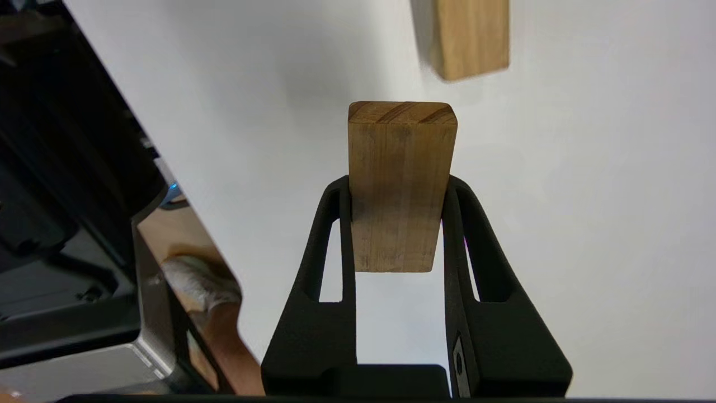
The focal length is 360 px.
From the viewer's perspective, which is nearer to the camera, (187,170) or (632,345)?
(187,170)

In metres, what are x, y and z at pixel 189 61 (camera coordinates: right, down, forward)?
(-0.096, -0.081, 0.203)

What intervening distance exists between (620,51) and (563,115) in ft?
0.156

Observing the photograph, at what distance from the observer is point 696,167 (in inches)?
10.82

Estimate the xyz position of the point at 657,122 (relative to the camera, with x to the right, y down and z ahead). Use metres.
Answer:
(0.210, -0.058, 0.252)

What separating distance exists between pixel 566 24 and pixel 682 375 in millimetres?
460

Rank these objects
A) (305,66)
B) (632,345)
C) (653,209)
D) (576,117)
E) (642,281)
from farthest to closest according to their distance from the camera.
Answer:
(632,345) → (642,281) → (653,209) → (576,117) → (305,66)

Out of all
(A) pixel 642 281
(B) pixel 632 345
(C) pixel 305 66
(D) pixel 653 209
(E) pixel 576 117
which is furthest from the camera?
(B) pixel 632 345

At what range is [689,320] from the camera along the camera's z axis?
374mm

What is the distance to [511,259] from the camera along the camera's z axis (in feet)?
1.008

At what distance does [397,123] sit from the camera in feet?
0.326

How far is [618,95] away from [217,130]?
0.866 ft

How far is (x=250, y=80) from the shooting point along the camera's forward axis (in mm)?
213

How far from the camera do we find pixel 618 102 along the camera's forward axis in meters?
0.242

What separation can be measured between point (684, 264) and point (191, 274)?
1.068m

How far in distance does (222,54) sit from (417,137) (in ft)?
0.503

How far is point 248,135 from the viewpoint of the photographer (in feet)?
0.754

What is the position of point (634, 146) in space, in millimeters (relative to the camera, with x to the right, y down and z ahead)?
(200, -42, 261)

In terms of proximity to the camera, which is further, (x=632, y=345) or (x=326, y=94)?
(x=632, y=345)

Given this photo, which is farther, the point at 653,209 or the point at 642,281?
the point at 642,281

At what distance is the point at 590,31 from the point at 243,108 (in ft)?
0.709

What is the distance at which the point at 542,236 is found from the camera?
297mm

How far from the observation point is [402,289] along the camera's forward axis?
312mm
